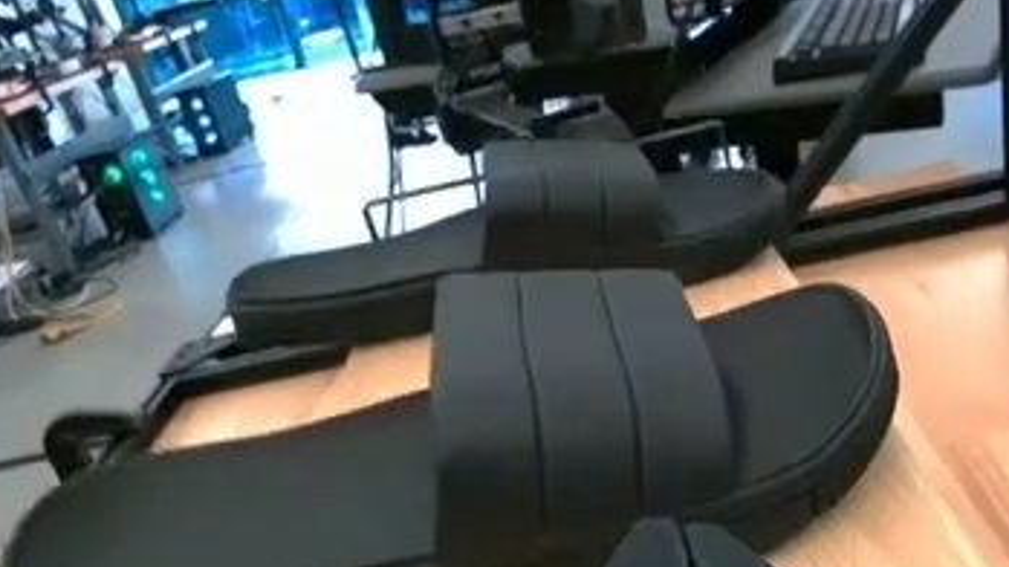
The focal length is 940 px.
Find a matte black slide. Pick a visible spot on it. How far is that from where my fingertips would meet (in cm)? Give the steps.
Where the fingertips would meet: pixel (684, 555), depth ≈ 11.0 cm
Matte black slide: pixel (432, 510), depth ≈ 23.9 cm
Ahead = object depth − fingertip depth = 23.9 − 11.0 = 12.9 cm
Right of the fingertips ≈ -5.2 cm
Down from the fingertips ≈ 1.1 cm
Straight-line distance = √(ahead² + right² + down²) = √(12.9² + (-5.2)² + 1.1²) = 14.0 cm
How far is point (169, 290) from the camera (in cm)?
385.2
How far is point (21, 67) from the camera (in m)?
4.111
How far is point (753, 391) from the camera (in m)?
0.257
